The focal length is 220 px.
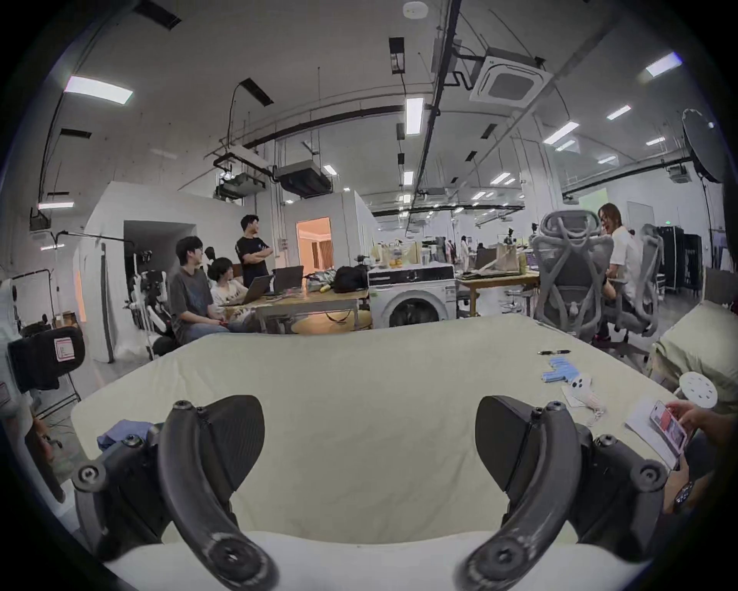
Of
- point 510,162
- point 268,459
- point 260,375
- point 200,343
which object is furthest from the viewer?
point 510,162

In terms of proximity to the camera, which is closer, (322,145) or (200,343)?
(200,343)

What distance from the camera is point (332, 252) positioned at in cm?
634.3

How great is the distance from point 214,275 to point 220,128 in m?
5.43

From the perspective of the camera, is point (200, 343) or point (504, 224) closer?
point (200, 343)

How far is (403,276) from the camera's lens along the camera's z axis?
1.41m

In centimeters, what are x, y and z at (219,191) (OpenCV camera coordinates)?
(-399.4, -278.2, 453.4)

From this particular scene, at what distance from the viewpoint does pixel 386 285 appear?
1431 mm

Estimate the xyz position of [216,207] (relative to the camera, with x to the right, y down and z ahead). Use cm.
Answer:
(-389.1, -225.7, 439.4)

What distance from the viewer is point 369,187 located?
758.7 cm

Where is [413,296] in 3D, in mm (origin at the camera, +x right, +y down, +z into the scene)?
(295, 4, 1418)

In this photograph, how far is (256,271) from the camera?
235.1 centimetres

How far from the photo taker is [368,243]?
7.28 meters

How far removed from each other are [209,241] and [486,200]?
9.37 m

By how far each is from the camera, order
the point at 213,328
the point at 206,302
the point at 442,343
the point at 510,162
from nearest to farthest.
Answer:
1. the point at 442,343
2. the point at 213,328
3. the point at 206,302
4. the point at 510,162

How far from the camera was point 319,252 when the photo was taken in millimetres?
6697

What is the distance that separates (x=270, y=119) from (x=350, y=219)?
3.74 metres

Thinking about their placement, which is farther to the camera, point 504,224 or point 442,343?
point 504,224

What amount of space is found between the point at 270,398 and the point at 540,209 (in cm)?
701.4

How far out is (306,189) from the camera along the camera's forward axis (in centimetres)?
549.8

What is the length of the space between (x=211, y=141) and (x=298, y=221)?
151.81 inches

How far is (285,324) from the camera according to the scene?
6.205ft

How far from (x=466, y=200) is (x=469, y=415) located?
349.58 inches
